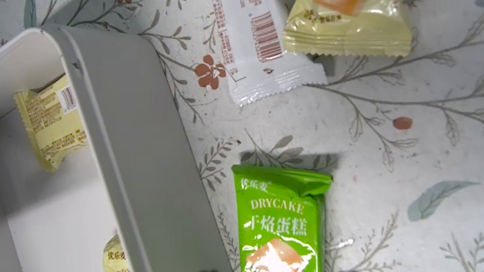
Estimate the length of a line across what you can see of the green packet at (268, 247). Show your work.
True span: about 4.3 cm
Edge pixels: (239, 248), (322, 247)
Span in the image = sqrt((322 - 239)^2 + (248 - 247)^2) = 83 px
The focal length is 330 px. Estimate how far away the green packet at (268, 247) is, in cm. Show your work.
Depth = focal length * true span / span in the image = 330 * 4.3 / 83 = 17.1 cm
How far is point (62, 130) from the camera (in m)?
0.21
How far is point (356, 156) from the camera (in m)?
0.16
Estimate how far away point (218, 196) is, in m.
0.19
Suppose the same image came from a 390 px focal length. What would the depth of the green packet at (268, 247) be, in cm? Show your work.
Depth = focal length * true span / span in the image = 390 * 4.3 / 83 = 20.2 cm
